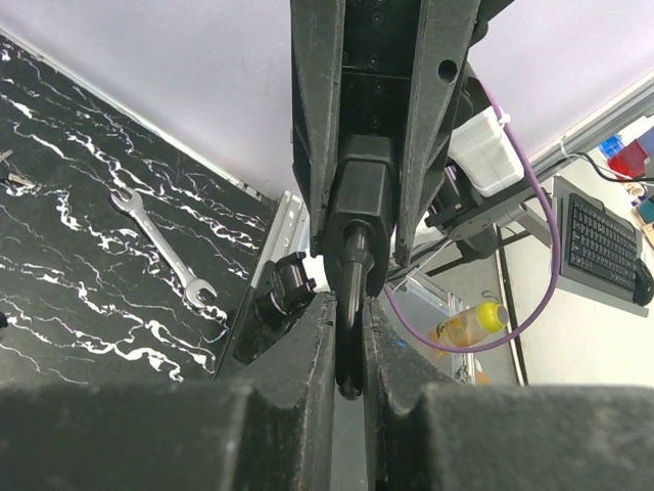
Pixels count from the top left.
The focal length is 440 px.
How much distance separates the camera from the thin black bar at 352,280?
Around 14.4 cm.
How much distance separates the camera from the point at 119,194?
Around 68.8 cm.
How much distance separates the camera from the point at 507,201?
Around 50.0 cm.
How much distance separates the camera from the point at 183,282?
Around 67.5 cm.
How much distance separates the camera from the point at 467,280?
Around 276.9 cm.
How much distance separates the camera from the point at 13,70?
Around 69.2 cm.
